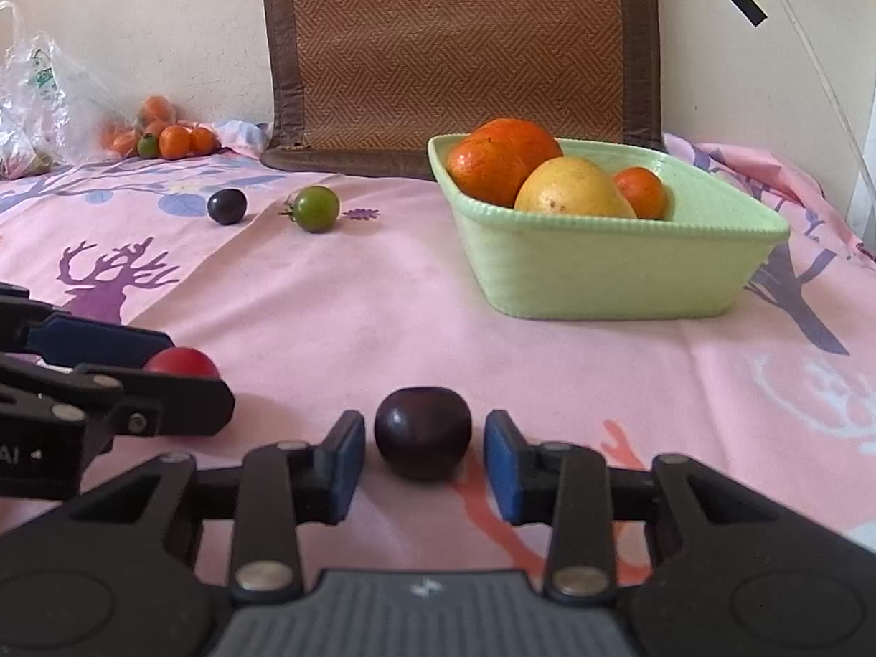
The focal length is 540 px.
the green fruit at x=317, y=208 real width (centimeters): 3
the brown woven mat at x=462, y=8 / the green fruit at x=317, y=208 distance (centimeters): 27
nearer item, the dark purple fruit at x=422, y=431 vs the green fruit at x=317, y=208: dark purple fruit
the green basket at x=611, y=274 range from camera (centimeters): 22
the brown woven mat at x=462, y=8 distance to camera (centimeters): 45
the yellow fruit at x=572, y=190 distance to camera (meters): 0.22
